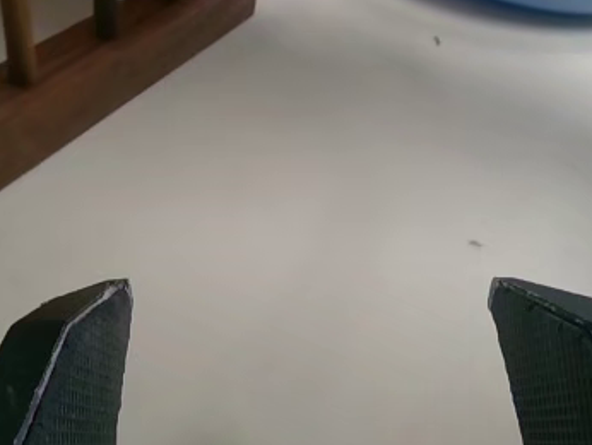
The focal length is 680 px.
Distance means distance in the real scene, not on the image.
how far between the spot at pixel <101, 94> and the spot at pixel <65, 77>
0.016 m.
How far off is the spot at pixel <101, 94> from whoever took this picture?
0.211 m.
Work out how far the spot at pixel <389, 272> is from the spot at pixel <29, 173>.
0.107 m.
